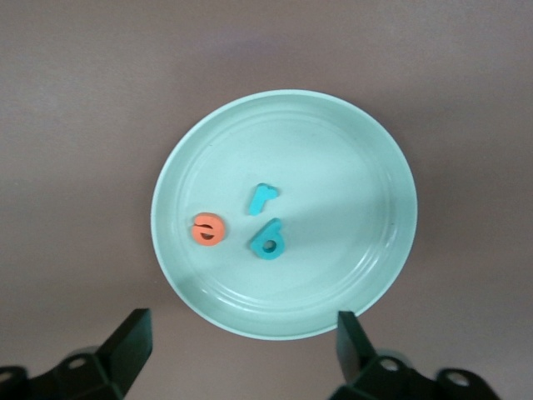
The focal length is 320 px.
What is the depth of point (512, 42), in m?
0.234
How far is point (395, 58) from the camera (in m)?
0.233
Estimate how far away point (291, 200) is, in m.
0.255
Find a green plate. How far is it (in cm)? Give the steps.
Location: (350, 192)
Endpoints: (164, 274), (402, 155)
Apparent size = sqrt((402 - 164)^2 + (274 - 155)^2) = 266 px
Real size: about 19.5 cm
Distance from the camera = focal length * real size / apparent size = 320 * 19.5 / 266 = 23.5 cm
